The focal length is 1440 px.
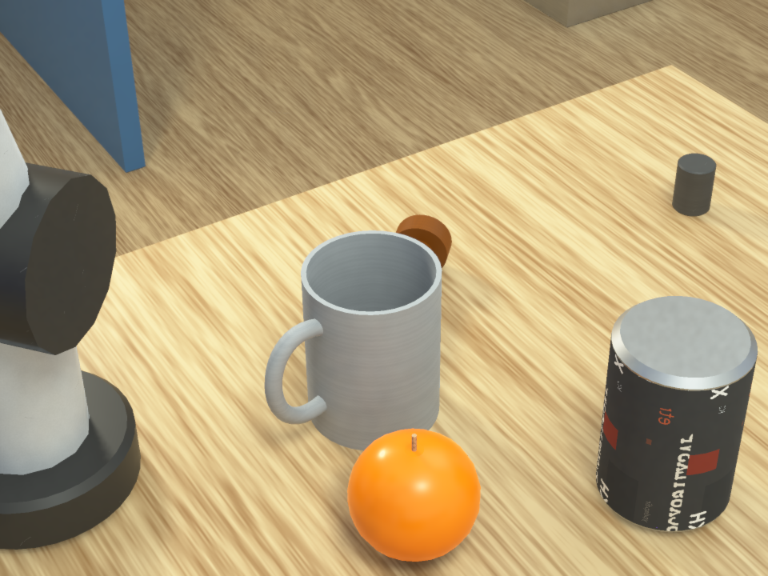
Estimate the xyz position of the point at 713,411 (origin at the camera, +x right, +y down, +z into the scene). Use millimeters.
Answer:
(165, 62, 722)

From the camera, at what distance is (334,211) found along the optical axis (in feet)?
3.36

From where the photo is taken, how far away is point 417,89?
2.63 meters

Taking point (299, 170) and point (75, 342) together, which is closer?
point (75, 342)

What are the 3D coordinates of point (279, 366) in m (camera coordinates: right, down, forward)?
(-0.056, 0.043, 0.780)

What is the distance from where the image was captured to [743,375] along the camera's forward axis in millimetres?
719

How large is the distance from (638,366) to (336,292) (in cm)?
20.2

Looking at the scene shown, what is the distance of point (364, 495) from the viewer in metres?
0.73

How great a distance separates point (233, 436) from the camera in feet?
2.76

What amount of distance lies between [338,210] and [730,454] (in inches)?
14.71

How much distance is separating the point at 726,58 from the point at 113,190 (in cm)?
117.2

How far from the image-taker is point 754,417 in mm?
850

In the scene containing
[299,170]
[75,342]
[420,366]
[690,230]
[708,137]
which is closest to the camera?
[75,342]

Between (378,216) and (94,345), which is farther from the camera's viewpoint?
(378,216)

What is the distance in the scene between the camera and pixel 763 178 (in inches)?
41.41

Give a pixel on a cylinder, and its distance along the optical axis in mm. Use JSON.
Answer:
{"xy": [694, 184], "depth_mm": 998}

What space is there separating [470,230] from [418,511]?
0.32m

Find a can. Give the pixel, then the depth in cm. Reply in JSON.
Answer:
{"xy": [674, 412], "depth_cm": 72.2}

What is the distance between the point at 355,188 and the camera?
104.7 cm
